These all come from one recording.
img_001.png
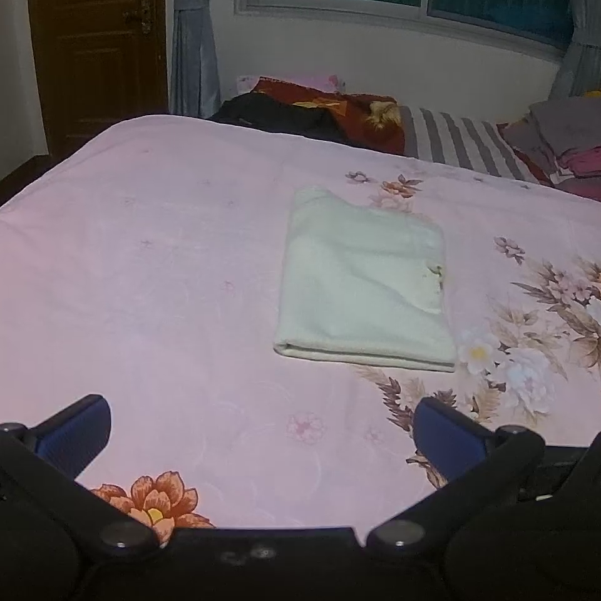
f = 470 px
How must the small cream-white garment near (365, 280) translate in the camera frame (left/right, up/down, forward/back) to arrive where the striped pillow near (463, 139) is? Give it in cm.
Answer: 71.6 to the right; 60.7 up; 125.2 forward
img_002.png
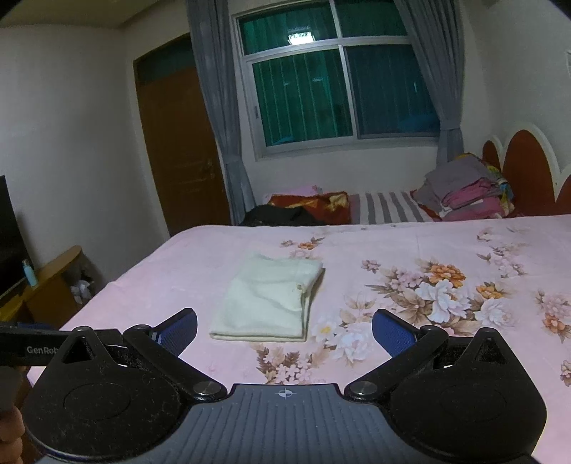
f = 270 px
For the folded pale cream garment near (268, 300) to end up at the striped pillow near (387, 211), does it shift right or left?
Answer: right
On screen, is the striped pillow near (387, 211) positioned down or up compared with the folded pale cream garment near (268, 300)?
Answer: up
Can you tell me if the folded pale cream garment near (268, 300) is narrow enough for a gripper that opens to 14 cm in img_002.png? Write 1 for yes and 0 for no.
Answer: 0
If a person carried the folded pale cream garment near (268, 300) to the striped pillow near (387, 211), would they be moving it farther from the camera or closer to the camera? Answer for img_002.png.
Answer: farther
